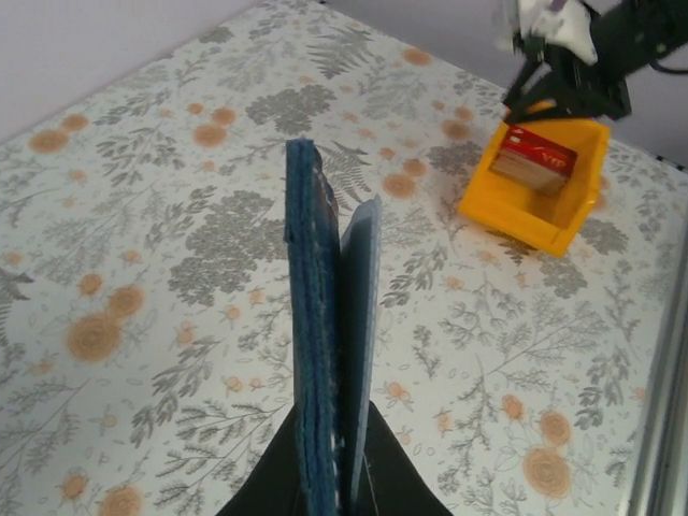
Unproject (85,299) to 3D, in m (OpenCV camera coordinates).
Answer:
(-0.236, 0.038, 0.415)

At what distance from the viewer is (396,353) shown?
432 mm

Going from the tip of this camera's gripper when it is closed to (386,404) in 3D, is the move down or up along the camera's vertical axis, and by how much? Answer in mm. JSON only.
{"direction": "down", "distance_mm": 92}

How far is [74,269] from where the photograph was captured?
1.411ft

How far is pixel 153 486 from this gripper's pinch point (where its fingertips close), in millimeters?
311

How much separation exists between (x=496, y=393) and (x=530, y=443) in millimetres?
48

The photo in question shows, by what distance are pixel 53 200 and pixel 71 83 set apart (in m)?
0.17

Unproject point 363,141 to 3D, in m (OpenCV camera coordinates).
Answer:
(0.025, -0.149, 0.596)

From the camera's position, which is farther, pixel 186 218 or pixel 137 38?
pixel 137 38

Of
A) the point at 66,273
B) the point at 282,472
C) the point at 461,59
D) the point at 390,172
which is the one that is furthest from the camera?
the point at 461,59

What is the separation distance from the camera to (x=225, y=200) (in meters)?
0.51

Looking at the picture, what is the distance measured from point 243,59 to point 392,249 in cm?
37.4

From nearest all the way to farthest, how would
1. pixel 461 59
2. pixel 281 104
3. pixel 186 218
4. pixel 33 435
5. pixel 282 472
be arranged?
pixel 282 472
pixel 33 435
pixel 186 218
pixel 281 104
pixel 461 59

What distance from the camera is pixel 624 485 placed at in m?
0.39

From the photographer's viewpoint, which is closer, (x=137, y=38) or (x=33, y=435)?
(x=33, y=435)

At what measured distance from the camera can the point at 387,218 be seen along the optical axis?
52.6cm

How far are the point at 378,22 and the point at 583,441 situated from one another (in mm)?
721

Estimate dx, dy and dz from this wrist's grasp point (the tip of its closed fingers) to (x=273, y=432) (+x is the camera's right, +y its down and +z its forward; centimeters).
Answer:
(-5.6, 10.7, 27.9)

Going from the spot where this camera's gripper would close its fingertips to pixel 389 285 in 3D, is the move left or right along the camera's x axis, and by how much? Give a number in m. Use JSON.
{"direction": "right", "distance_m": 0.047}

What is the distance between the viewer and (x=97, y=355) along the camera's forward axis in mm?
387

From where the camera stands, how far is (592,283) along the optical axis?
517mm

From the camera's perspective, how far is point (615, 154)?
661mm

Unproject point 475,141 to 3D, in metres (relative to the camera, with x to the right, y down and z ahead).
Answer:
(0.177, -0.157, 0.632)

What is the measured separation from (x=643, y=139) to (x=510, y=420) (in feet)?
1.85

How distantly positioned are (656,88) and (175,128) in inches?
26.59

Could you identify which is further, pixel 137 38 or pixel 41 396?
pixel 137 38

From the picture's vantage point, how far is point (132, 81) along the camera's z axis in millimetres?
599
